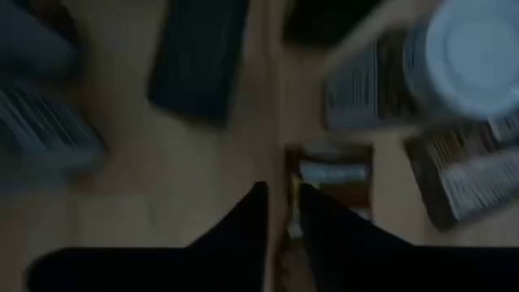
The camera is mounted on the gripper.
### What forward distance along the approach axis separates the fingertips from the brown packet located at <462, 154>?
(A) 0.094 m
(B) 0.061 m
(A)

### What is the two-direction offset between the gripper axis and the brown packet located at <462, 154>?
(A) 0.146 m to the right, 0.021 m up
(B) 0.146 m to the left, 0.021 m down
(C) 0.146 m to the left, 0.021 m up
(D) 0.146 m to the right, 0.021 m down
(D)

